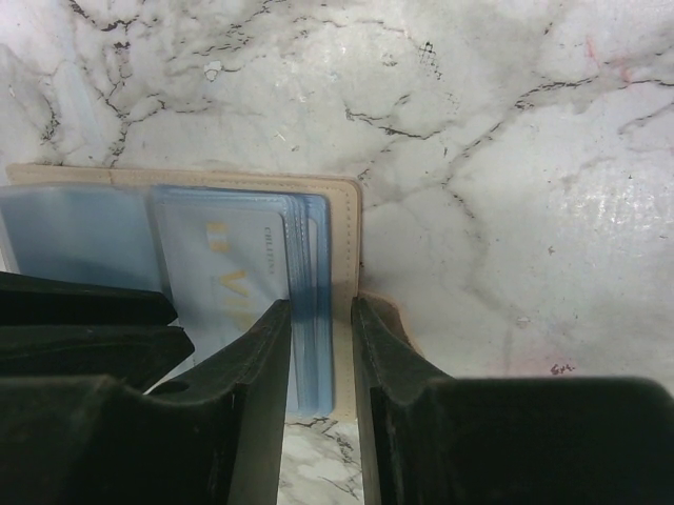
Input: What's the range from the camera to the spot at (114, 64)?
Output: Estimated at 5.9 in.
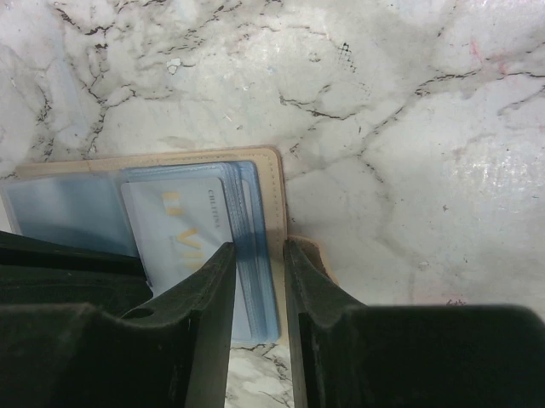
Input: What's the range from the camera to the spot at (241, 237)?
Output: Estimated at 6.0 in.
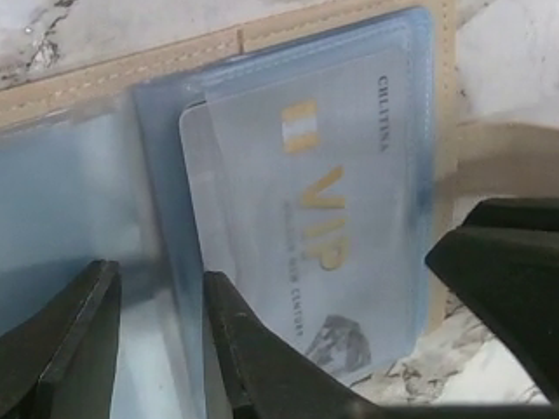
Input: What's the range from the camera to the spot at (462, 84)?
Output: Estimated at 7.3 in.
